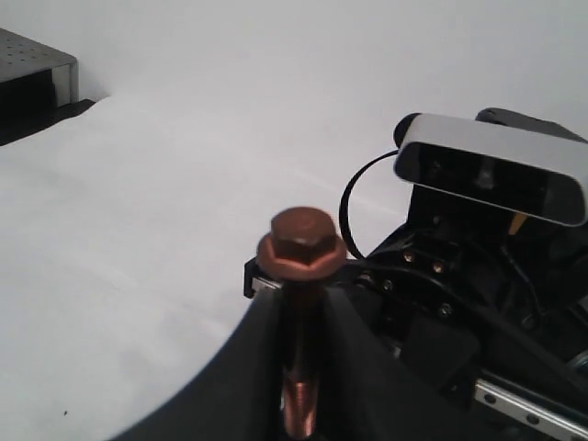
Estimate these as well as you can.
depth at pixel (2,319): 41 centimeters
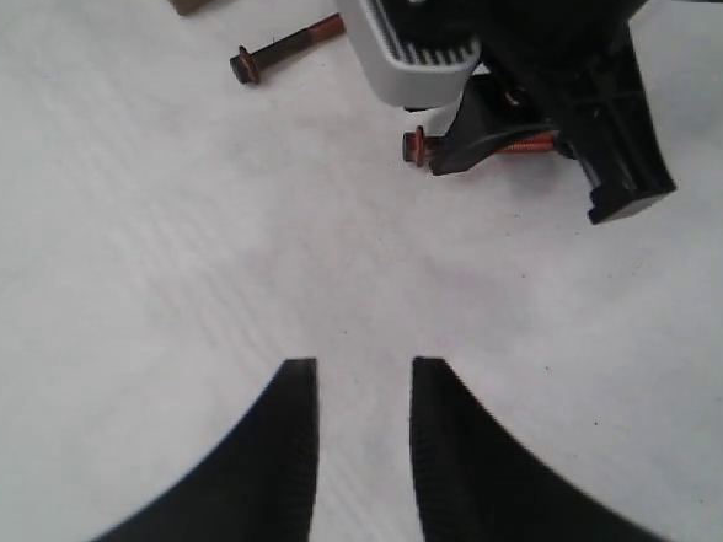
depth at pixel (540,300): 28 centimeters
